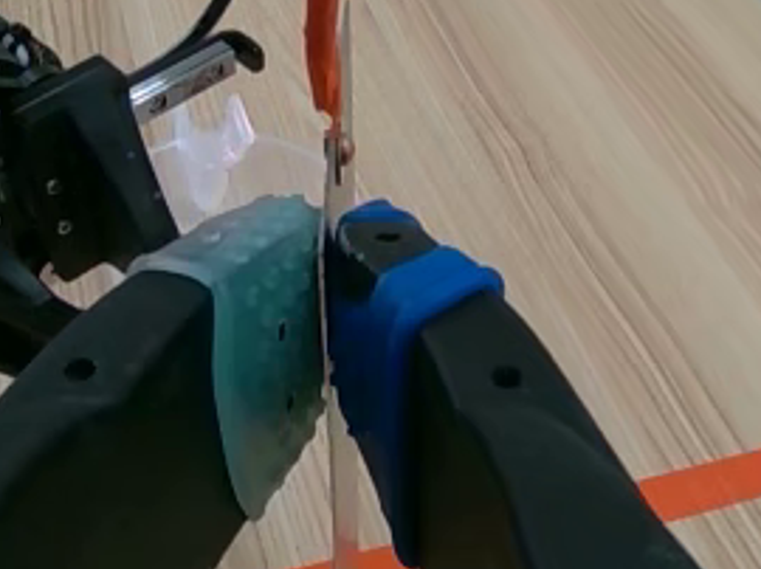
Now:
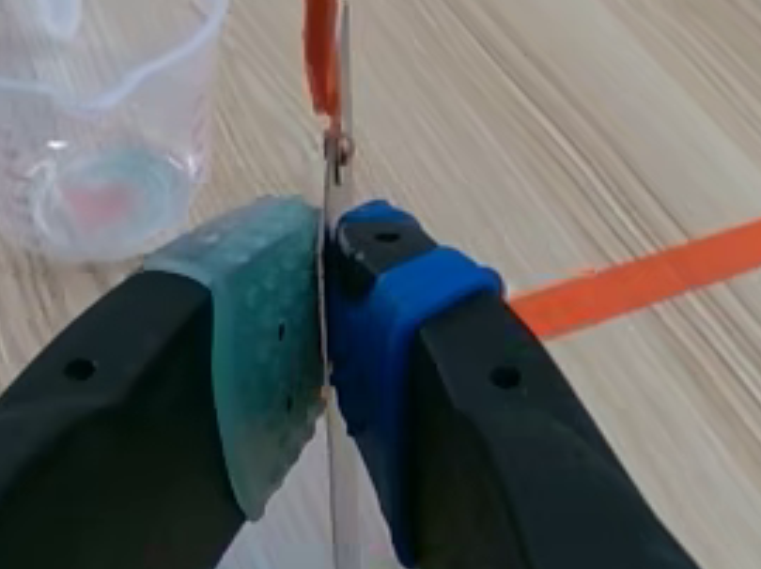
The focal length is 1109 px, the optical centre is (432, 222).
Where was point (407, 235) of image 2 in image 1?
on the gripper
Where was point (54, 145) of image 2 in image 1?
hidden
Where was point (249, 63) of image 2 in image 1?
hidden
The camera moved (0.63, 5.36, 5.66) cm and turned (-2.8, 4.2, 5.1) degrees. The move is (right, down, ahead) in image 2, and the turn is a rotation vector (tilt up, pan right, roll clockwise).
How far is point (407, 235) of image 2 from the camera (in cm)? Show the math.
Match in image 1: it moves with the camera, so can't triangulate
Depth by eye ~ 11.3 cm
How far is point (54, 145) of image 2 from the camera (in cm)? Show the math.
Match in image 1: hidden, so can't triangulate
Depth by eye ~ 31.2 cm
